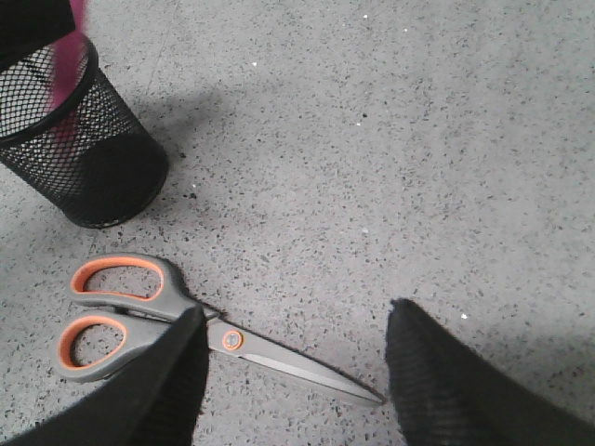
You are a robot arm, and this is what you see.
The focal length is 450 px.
**Find the offset of the scissors near (230, 339) from the fingertip point, expressed in the gripper frame. No need to be exact.**
4 cm to the left, then 8 cm down, then 10 cm forward

